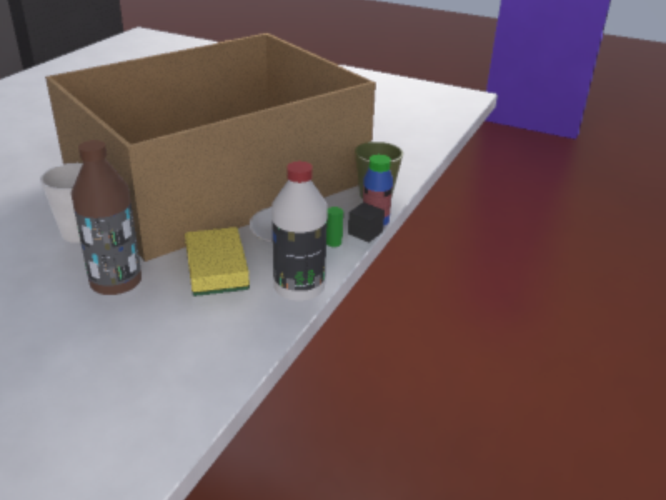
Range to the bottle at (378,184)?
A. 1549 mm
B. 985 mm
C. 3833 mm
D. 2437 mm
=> B
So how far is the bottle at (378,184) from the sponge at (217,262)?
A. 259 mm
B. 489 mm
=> A
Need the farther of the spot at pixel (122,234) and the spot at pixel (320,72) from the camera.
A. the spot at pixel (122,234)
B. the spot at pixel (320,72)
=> B
